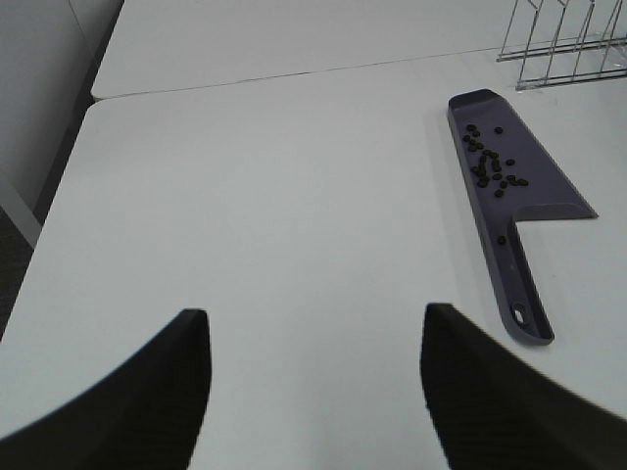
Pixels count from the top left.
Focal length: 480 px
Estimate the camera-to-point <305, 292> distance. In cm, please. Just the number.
43.9
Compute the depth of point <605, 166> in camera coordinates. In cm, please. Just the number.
52.5
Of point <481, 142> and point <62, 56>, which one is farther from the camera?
point <62, 56>
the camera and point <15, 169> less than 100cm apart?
Yep
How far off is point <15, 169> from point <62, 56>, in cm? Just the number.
25.5
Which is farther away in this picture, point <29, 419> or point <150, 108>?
point <150, 108>
